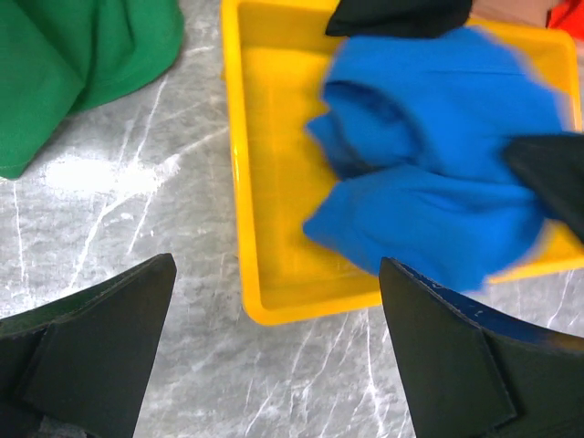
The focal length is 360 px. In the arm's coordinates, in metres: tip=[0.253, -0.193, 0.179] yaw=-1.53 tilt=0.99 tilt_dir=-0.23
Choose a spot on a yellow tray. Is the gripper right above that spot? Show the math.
Yellow tray: pixel (278, 52)
Spot straight below the gripper: (210, 252)
Error right in the image ≈ 0.055 m
Error up in the image ≈ 0.182 m
Image right, in the arm's axes = (cos(yaw), sin(yaw)) = (cos(-1.53), sin(-1.53)) = (0.041, -0.999)
Image up, in the arm's axes = (-sin(yaw), cos(yaw)) = (0.999, 0.041)
Move = error right × image right + error up × image up = 0.055 × (0.041, -0.999) + 0.182 × (0.999, 0.041) = (0.184, -0.047) m
Target = tip + move = (0.253, -0.193) + (0.184, -0.047) = (0.437, -0.240) m
Distance to move = √(0.184² + (-0.047)²) = 0.190 m
Lined up (within 0.02 m)? 0.190 ≥ 0.02, so no
